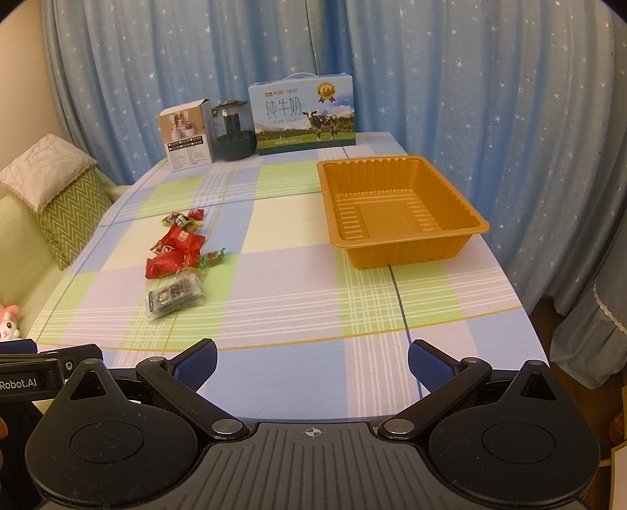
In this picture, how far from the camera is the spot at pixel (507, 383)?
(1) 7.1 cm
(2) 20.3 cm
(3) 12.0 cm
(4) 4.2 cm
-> (1) 7.1 cm
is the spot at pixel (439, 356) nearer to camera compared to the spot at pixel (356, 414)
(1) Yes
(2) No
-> (1) Yes
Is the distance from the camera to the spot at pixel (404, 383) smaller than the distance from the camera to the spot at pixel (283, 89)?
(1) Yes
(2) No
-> (1) Yes
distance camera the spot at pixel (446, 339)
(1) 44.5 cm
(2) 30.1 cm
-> (2) 30.1 cm
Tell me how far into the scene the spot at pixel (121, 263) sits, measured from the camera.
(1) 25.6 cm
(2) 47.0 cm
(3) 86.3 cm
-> (2) 47.0 cm
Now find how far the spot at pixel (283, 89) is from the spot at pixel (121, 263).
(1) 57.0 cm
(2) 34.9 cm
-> (1) 57.0 cm
